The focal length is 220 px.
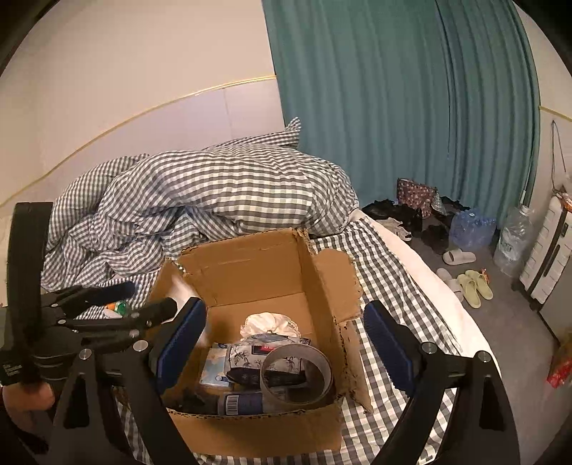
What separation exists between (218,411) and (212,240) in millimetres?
377

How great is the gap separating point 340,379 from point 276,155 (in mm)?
466

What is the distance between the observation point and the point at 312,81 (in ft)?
3.86

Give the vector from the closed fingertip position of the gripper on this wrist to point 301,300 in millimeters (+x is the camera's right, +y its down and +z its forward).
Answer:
(29, 81, 290)

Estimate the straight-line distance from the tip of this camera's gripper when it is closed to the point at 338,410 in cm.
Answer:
10.5

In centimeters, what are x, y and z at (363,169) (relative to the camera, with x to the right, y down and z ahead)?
(60.7, -56.0, 160.6)

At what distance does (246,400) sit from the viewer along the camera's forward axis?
212mm

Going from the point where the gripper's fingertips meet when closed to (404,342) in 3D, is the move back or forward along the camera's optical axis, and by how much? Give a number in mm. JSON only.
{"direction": "back", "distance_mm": 51}

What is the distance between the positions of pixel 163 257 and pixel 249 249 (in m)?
0.40

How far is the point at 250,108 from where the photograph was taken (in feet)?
3.86

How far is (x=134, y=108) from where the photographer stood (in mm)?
998

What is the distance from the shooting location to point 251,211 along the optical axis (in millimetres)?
383

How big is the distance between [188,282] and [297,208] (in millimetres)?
248

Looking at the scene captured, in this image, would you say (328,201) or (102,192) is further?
(102,192)

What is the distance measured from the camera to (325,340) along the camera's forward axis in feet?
0.83

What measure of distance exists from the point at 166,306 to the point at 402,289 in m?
0.38

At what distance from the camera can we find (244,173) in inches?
16.00

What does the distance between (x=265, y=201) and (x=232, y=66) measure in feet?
3.95

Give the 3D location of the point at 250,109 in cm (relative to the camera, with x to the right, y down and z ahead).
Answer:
(-22.3, -80.7, 118.1)

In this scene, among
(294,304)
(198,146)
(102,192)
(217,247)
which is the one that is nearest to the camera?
(217,247)

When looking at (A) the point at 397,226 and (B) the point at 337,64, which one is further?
(A) the point at 397,226

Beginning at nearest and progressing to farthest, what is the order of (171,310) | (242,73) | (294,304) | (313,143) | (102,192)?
1. (171,310)
2. (294,304)
3. (102,192)
4. (242,73)
5. (313,143)

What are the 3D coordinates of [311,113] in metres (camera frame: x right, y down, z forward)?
(0.167, -0.847, 1.302)

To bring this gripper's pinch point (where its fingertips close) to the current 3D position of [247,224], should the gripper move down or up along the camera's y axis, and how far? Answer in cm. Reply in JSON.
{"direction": "up", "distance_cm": 6.4}

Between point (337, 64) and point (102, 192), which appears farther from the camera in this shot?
point (337, 64)

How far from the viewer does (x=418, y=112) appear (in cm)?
136.4

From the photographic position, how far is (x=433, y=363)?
0.06m
